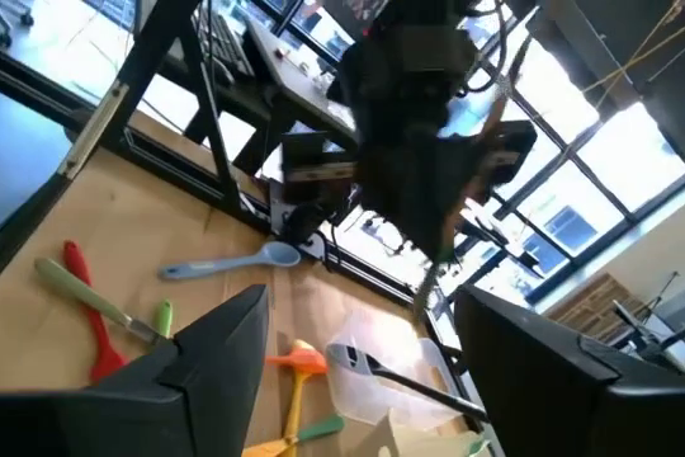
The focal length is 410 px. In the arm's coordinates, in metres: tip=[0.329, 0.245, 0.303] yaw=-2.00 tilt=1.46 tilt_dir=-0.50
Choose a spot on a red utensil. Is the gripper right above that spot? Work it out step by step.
Red utensil: pixel (102, 342)
Spot straight below the gripper: below the picture
Offset right in the picture ≈ -0.070 m
Offset up in the picture ≈ 0.208 m
Picture right, in the arm's axes = (cos(yaw), sin(yaw)) = (cos(-2.00), sin(-2.00)) = (-0.416, -0.909)
Picture up, in the arm's axes = (-sin(yaw), cos(yaw)) = (0.909, -0.416)
Move = offset right × picture right + offset up × picture up = -0.070 × (-0.416, -0.909) + 0.208 × (0.909, -0.416) = (0.218, -0.023) m
Target = tip + move = (0.329, 0.245) + (0.218, -0.023) = (0.547, 0.222) m
Length of the move = √(0.218² + (-0.023)²) = 0.219 m
Lined up (within 0.02 m)? 0.219 ≥ 0.02, so no
